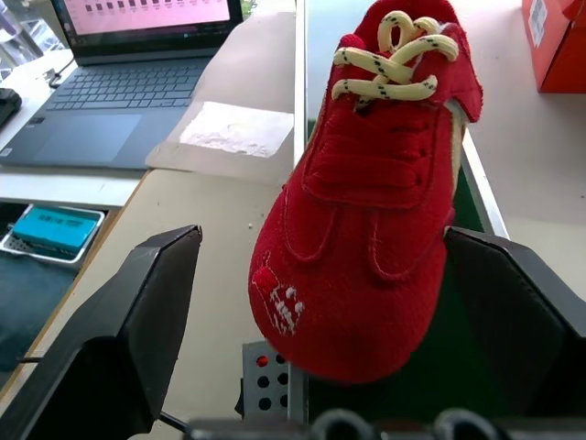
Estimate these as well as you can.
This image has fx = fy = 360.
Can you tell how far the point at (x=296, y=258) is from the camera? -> ~115 mm.
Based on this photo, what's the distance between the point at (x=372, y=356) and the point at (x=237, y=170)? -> ~198 mm.
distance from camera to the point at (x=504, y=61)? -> ~302 mm.
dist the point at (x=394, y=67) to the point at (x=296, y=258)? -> ~69 mm.
